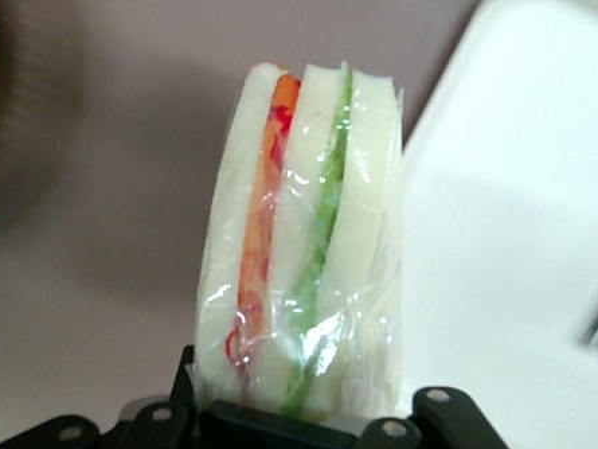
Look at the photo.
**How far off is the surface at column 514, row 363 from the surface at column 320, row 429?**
Roughly 25.7cm in a straight line.

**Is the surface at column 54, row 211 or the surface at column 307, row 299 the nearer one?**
the surface at column 307, row 299

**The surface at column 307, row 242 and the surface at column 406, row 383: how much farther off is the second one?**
Approximately 21.2cm.

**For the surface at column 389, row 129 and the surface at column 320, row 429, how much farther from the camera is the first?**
The surface at column 389, row 129 is 2.5cm farther back.

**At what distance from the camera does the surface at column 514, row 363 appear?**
33.1cm or so.

